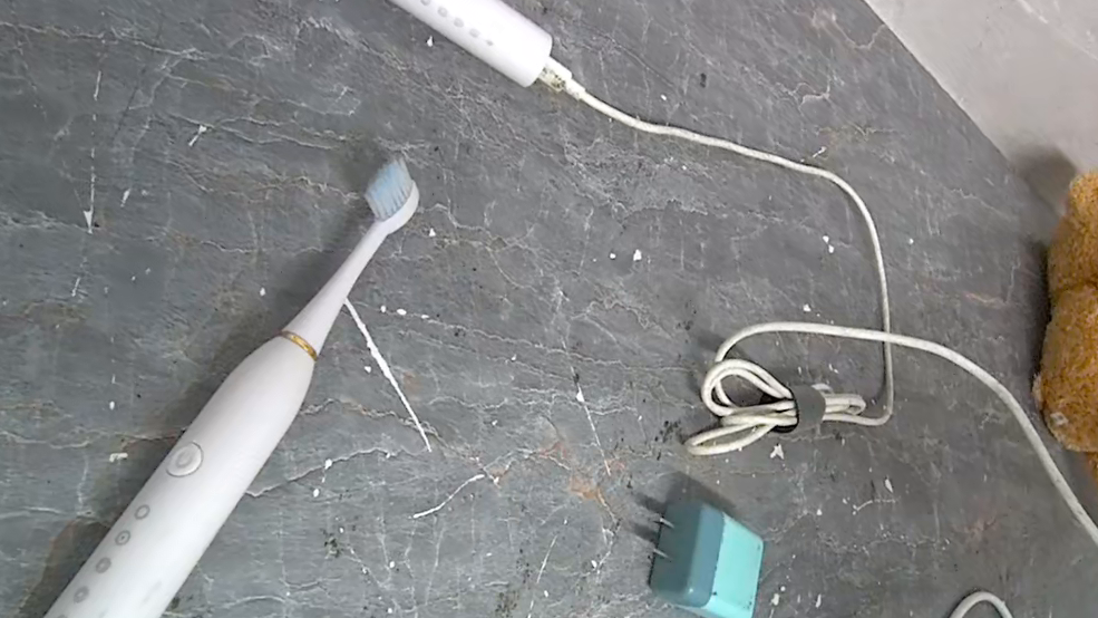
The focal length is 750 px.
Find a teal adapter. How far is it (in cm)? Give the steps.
Pixel: (708, 561)
Opposite edges: (657, 549), (759, 572)
Apparent span = √((759 - 657)² + (572 - 549)²) = 105 px
True span ≈ 5.0 cm
Depth = focal length × true span / apparent span = 750 × 5.0 / 105 = 35.7 cm
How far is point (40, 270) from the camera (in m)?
0.22
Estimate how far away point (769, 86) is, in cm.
47.2
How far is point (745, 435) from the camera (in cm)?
40.3
